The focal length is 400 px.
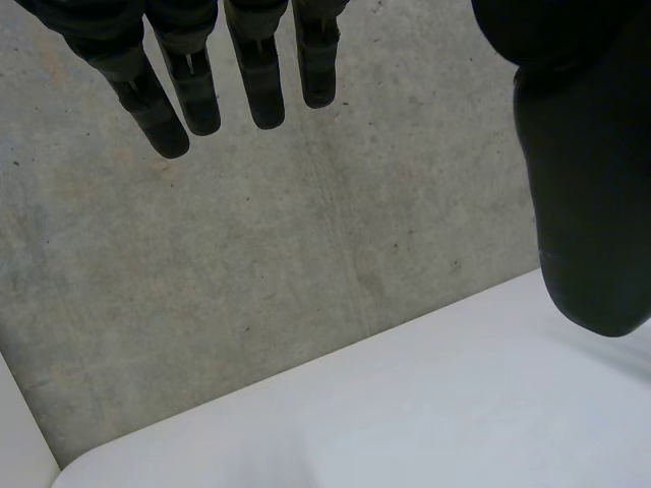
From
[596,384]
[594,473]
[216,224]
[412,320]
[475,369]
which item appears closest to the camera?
[594,473]

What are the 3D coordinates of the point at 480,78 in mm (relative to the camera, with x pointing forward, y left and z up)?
(754, -293, 321)

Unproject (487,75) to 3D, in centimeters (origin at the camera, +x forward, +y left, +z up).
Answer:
(75.7, -30.8, 32.8)

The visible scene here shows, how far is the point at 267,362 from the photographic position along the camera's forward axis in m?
0.720

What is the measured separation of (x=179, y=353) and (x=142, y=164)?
31.9cm

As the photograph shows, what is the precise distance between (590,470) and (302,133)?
0.591 meters

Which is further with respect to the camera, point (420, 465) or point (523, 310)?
point (523, 310)

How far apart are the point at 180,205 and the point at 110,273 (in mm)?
156

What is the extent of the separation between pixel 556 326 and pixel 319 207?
17.04 inches

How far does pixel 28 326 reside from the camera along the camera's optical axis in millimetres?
618

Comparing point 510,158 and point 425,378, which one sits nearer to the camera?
point 425,378

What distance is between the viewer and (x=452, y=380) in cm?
55.8

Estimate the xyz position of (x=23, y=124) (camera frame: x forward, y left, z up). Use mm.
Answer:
(583, 446, 181)

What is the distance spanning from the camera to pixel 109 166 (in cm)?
61.6

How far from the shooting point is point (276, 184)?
68.4 centimetres

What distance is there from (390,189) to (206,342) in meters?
0.425

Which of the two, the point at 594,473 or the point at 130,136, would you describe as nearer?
the point at 594,473

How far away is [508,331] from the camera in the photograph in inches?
25.49

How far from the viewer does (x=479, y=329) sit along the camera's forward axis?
674 mm

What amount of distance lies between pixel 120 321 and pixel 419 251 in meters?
0.542

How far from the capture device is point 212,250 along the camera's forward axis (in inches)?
26.42

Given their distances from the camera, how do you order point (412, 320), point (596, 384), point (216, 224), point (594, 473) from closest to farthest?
1. point (594, 473)
2. point (596, 384)
3. point (216, 224)
4. point (412, 320)

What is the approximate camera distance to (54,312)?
0.624 m
